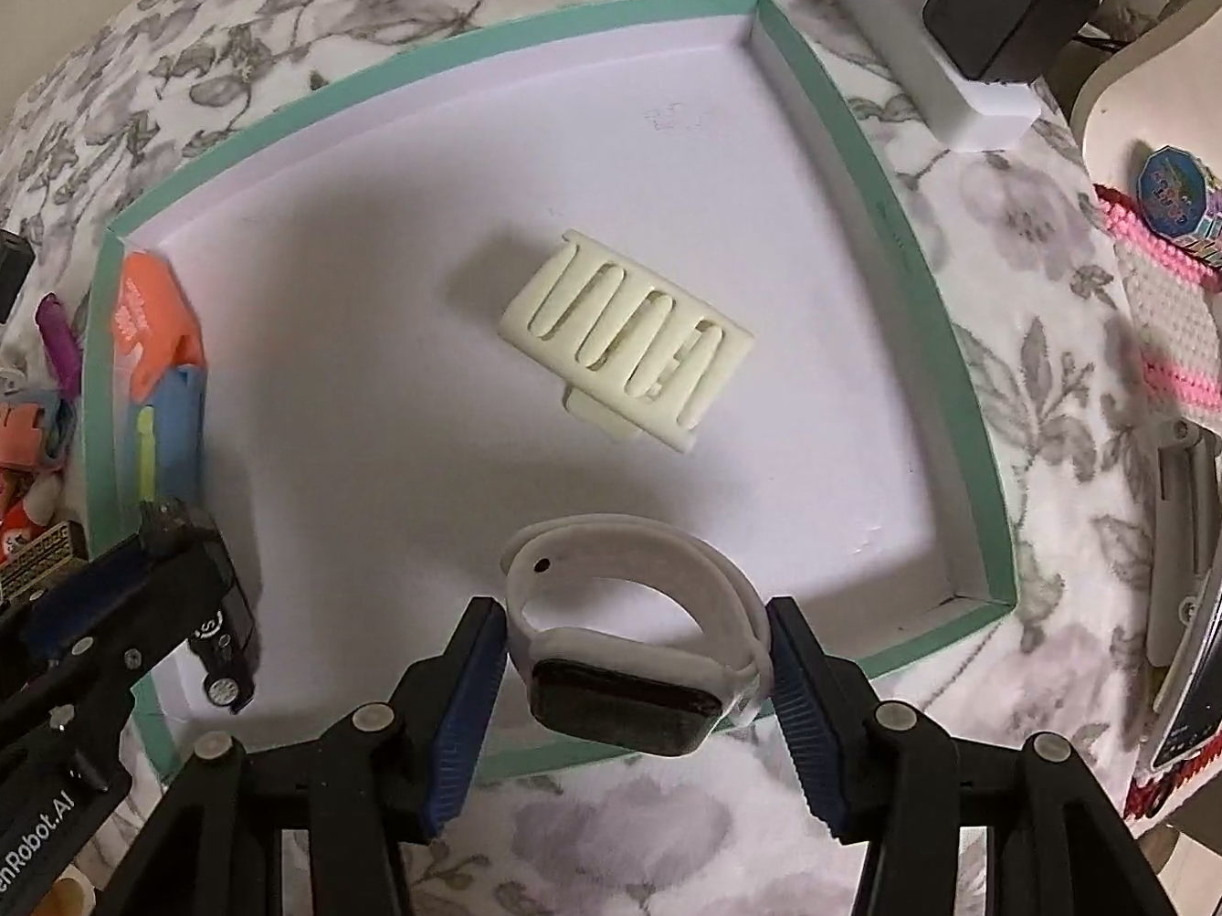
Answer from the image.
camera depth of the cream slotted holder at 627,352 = 4.6 in
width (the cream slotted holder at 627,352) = 1.9 in
